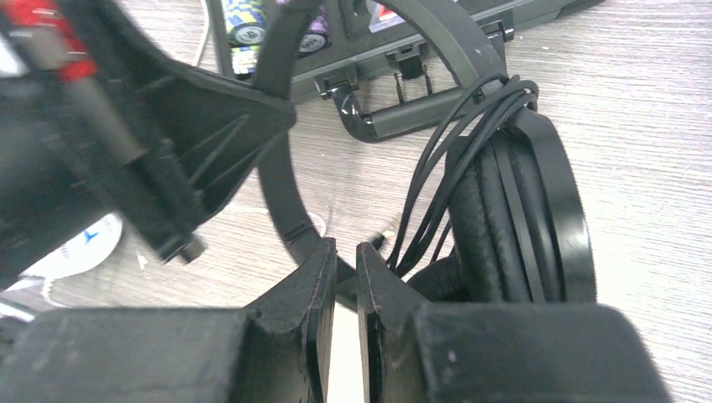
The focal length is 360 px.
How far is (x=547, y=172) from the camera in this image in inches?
3.77

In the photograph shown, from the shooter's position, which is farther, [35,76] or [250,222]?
[250,222]

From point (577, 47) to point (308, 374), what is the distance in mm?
335

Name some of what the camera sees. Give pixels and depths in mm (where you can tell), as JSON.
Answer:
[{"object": "padded ear cup", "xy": [513, 218], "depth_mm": 98}, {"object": "black cord", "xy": [437, 160]}]

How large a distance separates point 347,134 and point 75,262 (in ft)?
0.977

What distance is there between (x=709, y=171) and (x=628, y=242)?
74 millimetres

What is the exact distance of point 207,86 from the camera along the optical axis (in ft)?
0.450

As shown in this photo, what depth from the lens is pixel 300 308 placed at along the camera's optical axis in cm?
8.0

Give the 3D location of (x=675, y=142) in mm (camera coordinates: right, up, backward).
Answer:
(245, 48, -272)

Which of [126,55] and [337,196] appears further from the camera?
[337,196]

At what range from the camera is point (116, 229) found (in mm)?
390

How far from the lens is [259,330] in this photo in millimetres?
41

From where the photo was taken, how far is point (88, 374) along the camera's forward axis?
30 millimetres

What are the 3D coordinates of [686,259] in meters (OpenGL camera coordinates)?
(0.250, -0.040, -0.268)

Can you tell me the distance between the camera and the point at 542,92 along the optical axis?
29.9 centimetres

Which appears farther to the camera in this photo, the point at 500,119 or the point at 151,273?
the point at 151,273

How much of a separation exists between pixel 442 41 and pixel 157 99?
9.8cm

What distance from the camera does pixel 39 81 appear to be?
86 millimetres
